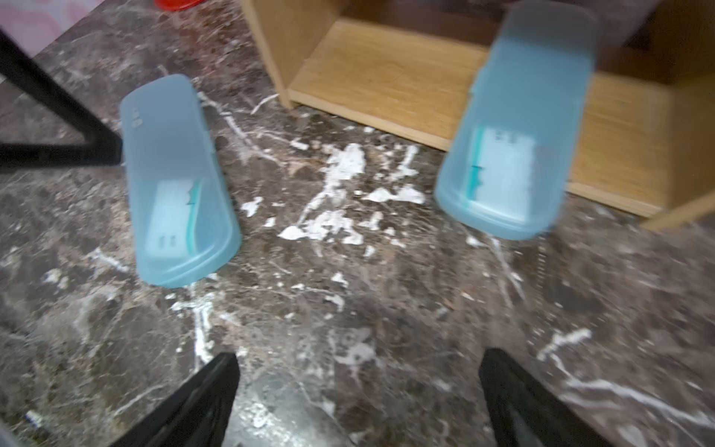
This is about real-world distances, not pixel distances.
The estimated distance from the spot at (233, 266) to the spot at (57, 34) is 45.9 centimetres.
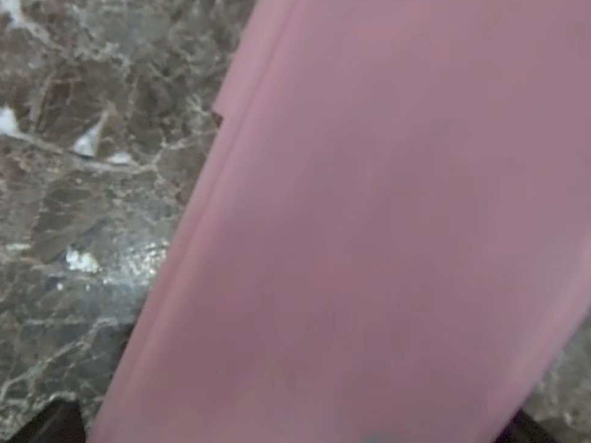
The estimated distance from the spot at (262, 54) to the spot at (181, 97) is 2.1 centimetres.
